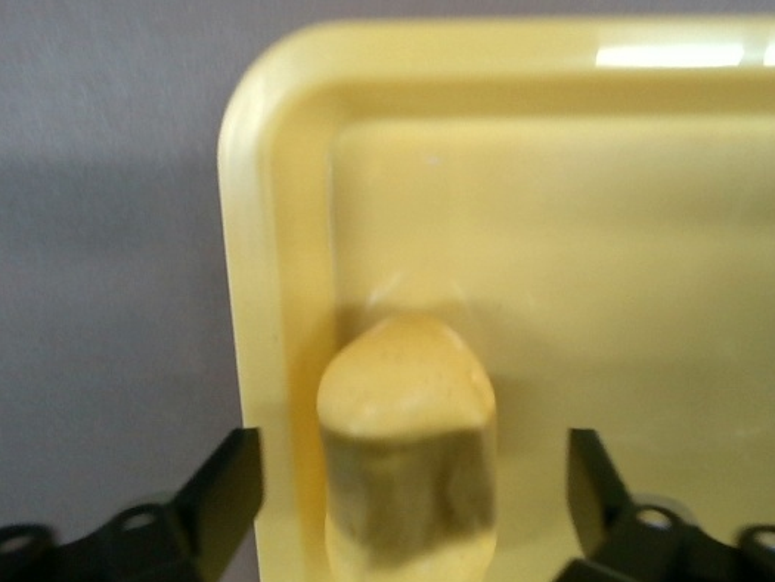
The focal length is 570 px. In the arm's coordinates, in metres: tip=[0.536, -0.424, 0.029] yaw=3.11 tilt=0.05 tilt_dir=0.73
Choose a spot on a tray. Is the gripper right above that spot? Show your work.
Tray: at (639, 265)
Spot straight below the gripper: (415, 470)
Offset right in the picture ~ 0.072 m
Offset up in the picture ~ 0.053 m
Picture right, in the arm's axes = (cos(yaw), sin(yaw)) = (cos(3.11), sin(3.11)) = (-1.000, 0.032)
Picture up, in the arm's axes = (-sin(yaw), cos(yaw)) = (-0.032, -1.000)
Move = offset right * picture right + offset up * picture up = 0.072 * (-1.000, 0.032) + 0.053 * (-0.032, -1.000) = (-0.074, -0.051) m
Target = tip + move = (0.536, -0.424) + (-0.074, -0.051) = (0.462, -0.475) m
Distance to move = sqrt((-0.074)**2 + (-0.051)**2) = 0.090 m
Lined up (within 0.02 m)? 0.090 >= 0.02, so no
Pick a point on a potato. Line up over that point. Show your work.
Potato: at (406, 442)
Spot straight below the gripper: (415, 470)
Offset right in the picture ~ -0.001 m
Offset up in the picture ~ 0.013 m
Picture right, in the arm's axes = (cos(yaw), sin(yaw)) = (cos(3.11), sin(3.11)) = (-1.000, 0.032)
Picture up, in the arm's axes = (-sin(yaw), cos(yaw)) = (-0.032, -1.000)
Move = offset right * picture right + offset up * picture up = -0.001 * (-1.000, 0.032) + 0.013 * (-0.032, -1.000) = (0.001, -0.013) m
Target = tip + move = (0.536, -0.424) + (0.001, -0.013) = (0.537, -0.437) m
Distance to move = sqrt(0.001**2 + (-0.013)**2) = 0.013 m
Lined up before the move (within 0.02 m)? 0.013 < 0.02, so yes
